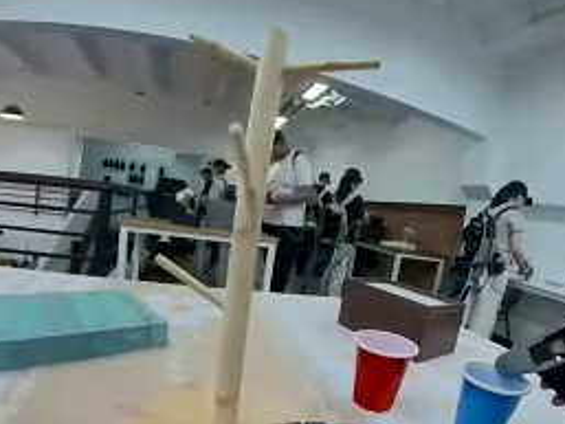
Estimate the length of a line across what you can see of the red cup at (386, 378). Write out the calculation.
Real span ≈ 9.2 cm
Edges: (386, 332), (386, 409)
Apparent span = 409 - 332 = 77 px
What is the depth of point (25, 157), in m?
3.950
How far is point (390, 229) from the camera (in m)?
5.208
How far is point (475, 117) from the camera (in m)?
3.371
